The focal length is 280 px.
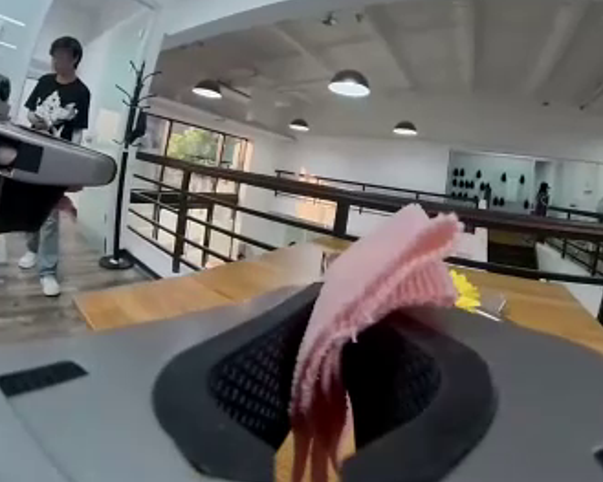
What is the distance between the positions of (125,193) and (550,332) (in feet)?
9.232

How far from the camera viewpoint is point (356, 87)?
9.231 ft

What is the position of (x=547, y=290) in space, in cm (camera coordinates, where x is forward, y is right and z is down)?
(76.2, 80.0, 22.5)

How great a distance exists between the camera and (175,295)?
58.1 cm

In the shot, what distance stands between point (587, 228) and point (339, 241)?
1016 millimetres

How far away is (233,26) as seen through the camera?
69.29 inches

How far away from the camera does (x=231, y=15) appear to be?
63.39 inches

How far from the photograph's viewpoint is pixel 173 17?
203.3 centimetres

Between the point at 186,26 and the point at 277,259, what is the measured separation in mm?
2369

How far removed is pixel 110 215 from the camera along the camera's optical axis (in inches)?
92.48

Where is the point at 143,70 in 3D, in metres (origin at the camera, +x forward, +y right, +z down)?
(2.014, -1.463, -1.393)

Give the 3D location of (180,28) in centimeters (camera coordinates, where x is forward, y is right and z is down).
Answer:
(196.6, -118.8, -182.9)

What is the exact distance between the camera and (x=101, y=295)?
1.673ft

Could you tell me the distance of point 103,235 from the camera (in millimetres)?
2478

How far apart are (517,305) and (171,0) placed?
132.09 inches

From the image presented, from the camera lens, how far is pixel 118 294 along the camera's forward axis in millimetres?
535
